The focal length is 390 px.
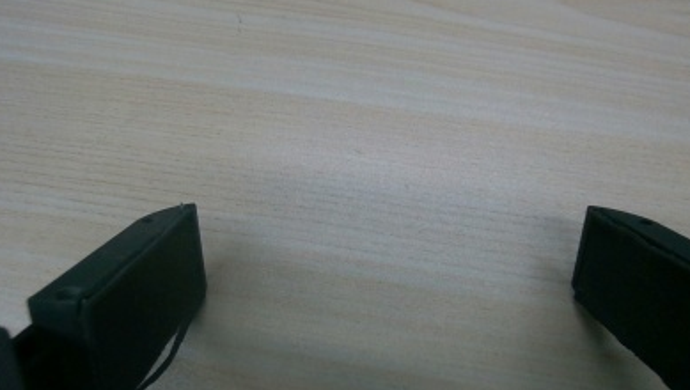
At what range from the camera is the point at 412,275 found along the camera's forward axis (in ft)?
0.387

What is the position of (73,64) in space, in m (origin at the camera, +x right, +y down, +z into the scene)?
(-0.109, -0.053, 0.157)

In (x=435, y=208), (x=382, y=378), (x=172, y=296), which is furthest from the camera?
(x=435, y=208)

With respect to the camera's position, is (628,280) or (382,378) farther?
(382,378)

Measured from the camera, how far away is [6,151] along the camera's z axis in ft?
0.454

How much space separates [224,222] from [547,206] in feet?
0.351

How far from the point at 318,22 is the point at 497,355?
0.475 feet

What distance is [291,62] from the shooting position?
156 millimetres

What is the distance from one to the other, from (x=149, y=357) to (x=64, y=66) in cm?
14.3

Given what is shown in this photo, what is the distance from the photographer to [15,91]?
15.1 cm

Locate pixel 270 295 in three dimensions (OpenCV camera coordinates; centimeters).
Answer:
(-2.2, 3.0, 11.6)

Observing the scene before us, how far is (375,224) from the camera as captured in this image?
4.92 inches

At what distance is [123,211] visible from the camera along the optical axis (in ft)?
0.418

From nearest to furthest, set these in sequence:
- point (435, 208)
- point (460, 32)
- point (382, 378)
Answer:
point (382, 378) → point (435, 208) → point (460, 32)

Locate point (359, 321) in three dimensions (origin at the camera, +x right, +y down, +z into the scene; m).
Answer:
(0.004, 0.037, 0.112)

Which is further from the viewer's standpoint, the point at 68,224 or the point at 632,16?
the point at 632,16

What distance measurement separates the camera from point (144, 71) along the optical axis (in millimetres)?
154

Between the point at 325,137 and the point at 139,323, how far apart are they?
9.1 centimetres

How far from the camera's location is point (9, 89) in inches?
5.95

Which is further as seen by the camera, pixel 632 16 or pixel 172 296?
pixel 632 16

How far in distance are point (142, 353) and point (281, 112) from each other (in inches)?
3.88

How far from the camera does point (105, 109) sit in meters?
0.147

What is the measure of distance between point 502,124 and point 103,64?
15.9 cm
